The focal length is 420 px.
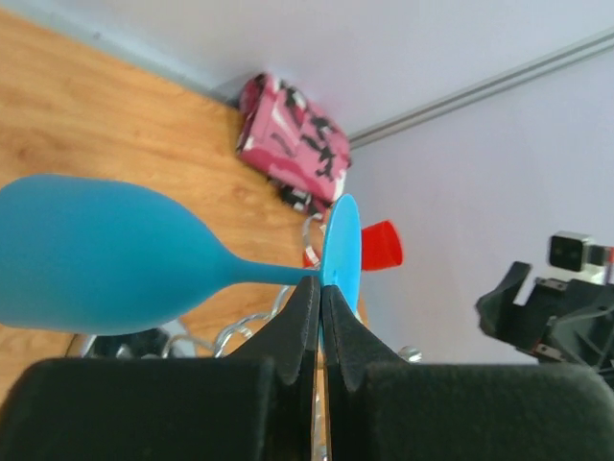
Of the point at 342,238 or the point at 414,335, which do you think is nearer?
the point at 342,238

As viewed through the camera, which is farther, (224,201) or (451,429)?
(224,201)

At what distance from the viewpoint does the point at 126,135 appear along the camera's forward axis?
50.7cm

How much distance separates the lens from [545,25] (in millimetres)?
709

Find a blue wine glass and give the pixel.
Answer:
[90, 254]

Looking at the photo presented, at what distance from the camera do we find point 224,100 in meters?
0.72

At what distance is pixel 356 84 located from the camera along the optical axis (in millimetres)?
785

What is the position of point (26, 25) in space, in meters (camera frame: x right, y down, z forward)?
(-0.291, -0.213, 0.437)

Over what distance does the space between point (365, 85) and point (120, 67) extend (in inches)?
17.54

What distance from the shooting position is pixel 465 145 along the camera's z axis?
89.9cm

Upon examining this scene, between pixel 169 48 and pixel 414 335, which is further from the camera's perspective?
pixel 414 335

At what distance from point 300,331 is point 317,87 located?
0.73 m

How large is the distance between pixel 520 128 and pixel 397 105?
0.26 metres

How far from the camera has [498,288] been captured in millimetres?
456

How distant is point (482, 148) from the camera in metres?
0.88

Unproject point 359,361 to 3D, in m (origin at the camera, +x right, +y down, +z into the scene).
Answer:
(0.010, 0.024, 0.076)

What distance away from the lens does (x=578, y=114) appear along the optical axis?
0.78 m

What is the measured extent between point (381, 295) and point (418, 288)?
0.09 metres
